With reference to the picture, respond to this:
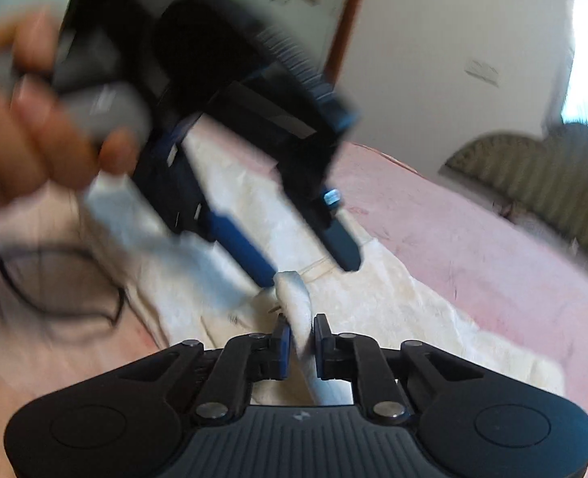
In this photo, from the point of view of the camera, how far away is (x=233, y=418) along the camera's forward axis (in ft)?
0.17

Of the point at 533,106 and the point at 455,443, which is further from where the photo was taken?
the point at 533,106

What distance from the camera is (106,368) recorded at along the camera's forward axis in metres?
0.14

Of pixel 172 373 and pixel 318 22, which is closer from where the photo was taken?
pixel 172 373

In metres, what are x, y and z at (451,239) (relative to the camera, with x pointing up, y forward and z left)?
(0.001, 0.383, -0.221)

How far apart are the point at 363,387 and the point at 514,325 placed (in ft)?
0.95

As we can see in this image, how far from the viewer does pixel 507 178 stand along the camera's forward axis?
113.1cm

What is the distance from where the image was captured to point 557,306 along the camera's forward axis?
31.3cm

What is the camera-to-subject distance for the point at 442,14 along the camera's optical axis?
1019 mm

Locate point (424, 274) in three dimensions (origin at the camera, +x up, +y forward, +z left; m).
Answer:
(-0.035, 0.285, -0.133)

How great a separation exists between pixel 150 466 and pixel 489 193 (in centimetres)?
152.6

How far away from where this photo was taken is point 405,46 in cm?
117.6

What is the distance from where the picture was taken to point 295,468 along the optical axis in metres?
0.04

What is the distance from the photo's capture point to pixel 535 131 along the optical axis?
100.4 cm

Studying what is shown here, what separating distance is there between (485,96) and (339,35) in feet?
2.76

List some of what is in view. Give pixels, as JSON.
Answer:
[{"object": "pants", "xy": [300, 303]}, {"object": "thin black cable", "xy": [120, 306]}]

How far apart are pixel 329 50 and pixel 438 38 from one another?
60.3 cm

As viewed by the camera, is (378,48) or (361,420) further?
(378,48)
